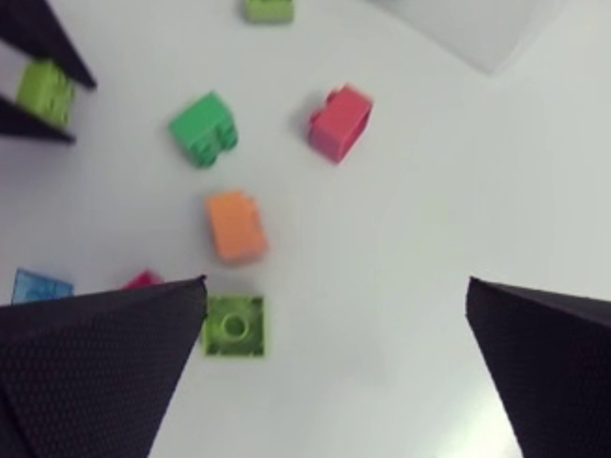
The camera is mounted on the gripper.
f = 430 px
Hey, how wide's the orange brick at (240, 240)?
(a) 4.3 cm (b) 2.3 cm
b

